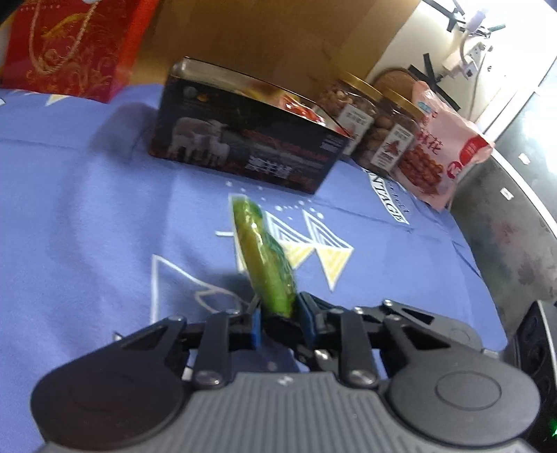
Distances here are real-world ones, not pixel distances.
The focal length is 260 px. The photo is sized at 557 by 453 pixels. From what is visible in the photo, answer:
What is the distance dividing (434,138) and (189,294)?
52.1 cm

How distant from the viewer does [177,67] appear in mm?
213

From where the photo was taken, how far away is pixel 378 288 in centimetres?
24.7

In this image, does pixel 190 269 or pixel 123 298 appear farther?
pixel 190 269

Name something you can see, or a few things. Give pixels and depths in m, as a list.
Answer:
- blue printed cloth (87,209): 0.144 m
- floor (505,244): 0.488 m
- crinkly green snack packet (265,254): 0.140 m
- pink snack bag (442,150): 0.441 m

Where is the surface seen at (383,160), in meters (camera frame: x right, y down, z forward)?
(0.188, -0.152, 0.457)

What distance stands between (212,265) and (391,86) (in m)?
0.488

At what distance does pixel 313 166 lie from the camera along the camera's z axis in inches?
10.73

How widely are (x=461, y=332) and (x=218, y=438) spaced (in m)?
0.174

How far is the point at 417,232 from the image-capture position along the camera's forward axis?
0.378 metres

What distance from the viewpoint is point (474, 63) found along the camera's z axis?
327mm

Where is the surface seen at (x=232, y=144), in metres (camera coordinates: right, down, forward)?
(-0.049, -0.089, 0.228)

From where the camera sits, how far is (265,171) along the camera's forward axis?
262mm

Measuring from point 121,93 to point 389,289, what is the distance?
1.381 feet

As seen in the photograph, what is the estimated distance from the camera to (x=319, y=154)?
262mm

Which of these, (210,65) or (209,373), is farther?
(210,65)

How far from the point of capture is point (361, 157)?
0.456 meters

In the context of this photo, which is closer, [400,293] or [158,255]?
[158,255]
